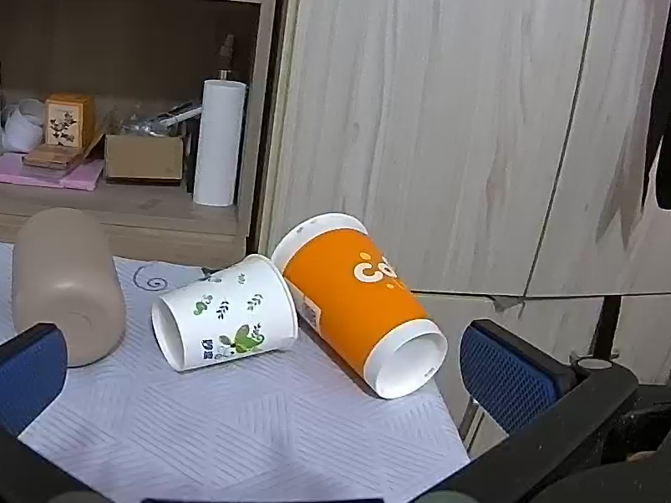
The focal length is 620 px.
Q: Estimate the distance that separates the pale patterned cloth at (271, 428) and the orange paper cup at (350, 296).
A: 4.4 in
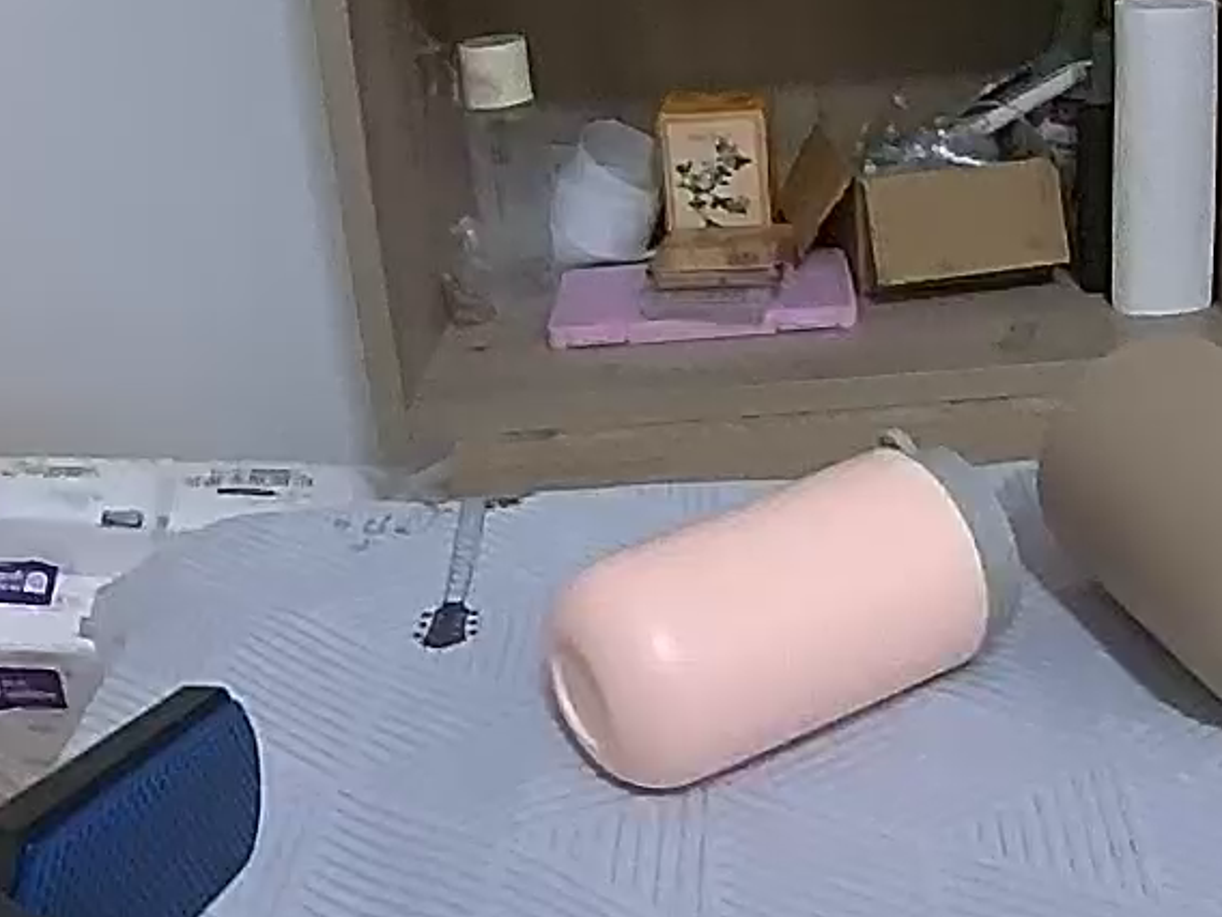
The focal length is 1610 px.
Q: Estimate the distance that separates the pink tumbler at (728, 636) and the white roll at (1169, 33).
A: 22.8 in
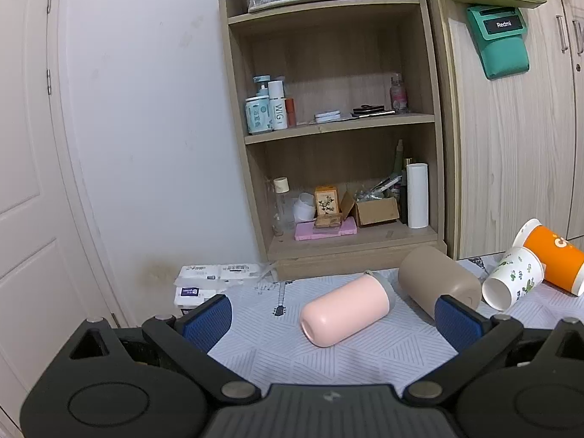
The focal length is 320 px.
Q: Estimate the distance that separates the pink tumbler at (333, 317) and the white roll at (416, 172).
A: 22.8 in
